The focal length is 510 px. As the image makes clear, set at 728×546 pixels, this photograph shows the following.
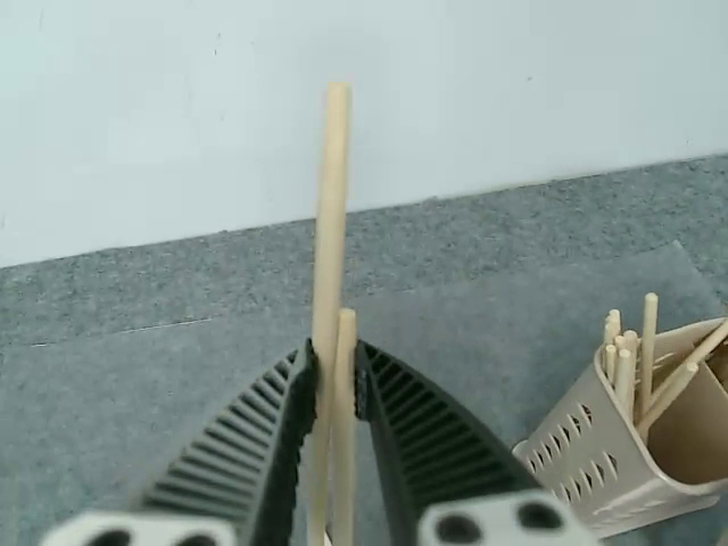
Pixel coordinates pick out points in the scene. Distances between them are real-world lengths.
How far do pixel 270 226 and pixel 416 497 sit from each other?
0.453m

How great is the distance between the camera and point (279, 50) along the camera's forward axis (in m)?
0.379

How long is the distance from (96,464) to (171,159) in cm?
24.1

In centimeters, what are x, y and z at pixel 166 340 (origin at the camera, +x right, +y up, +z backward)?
(-16.4, -5.6, -43.2)

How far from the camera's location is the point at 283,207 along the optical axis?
0.502m

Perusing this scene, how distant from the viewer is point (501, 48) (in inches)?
16.59

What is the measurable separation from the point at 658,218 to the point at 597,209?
62 mm

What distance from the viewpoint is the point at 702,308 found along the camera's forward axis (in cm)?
47.6

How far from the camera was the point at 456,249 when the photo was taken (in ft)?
1.658

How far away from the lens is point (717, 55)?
482mm

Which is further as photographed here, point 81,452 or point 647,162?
point 647,162

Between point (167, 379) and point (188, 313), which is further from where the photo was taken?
point (188, 313)

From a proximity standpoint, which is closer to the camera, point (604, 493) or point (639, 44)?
point (604, 493)

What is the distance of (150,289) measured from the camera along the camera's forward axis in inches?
18.22

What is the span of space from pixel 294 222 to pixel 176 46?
0.201m

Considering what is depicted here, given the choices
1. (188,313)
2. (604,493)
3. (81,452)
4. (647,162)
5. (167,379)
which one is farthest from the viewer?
(647,162)

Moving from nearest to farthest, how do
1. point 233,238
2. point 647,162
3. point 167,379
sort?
point 167,379 < point 233,238 < point 647,162

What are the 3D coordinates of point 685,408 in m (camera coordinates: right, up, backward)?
(0.198, -0.083, -0.315)

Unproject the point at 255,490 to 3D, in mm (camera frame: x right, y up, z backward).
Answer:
(-17, -35, -82)

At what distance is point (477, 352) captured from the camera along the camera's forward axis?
0.437 metres

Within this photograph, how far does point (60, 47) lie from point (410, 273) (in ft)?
1.056

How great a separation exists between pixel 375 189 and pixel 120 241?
0.249 metres

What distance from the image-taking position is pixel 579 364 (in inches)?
17.08
